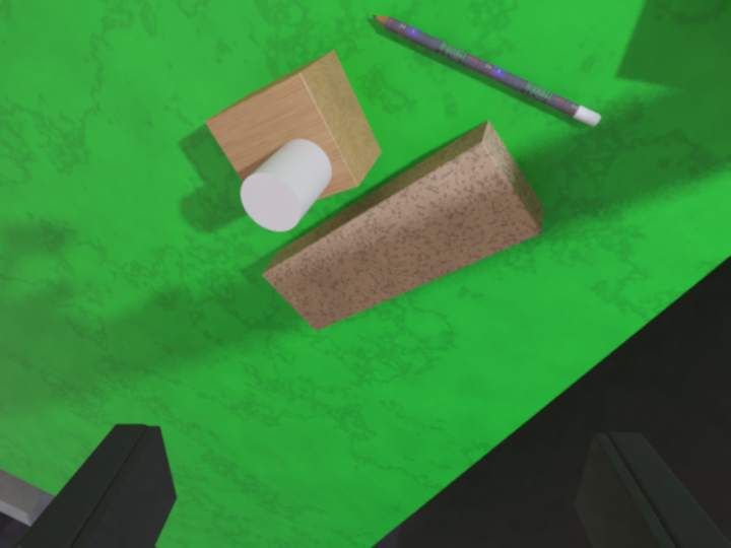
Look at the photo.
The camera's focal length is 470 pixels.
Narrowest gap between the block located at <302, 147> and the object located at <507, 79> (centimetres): 3
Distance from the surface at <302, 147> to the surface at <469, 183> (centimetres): 10
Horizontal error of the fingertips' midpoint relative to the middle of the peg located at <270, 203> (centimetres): 11
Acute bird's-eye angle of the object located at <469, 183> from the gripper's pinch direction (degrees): 40
